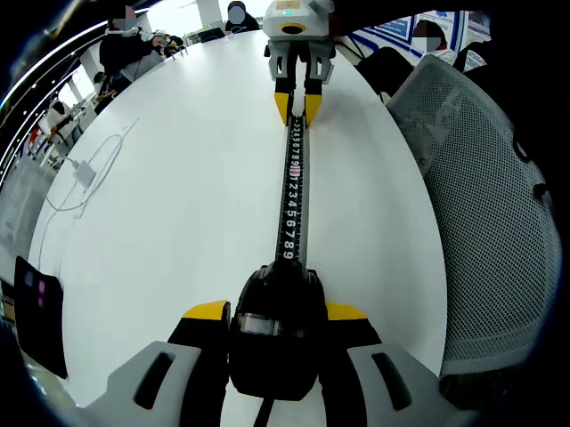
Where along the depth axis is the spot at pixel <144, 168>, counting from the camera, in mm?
About 248 mm.
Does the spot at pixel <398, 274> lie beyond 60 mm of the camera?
Yes.
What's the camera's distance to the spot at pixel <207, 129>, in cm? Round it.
About 27 cm.
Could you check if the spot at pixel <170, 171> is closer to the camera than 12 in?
Yes.
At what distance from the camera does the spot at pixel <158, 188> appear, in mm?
About 223 mm.
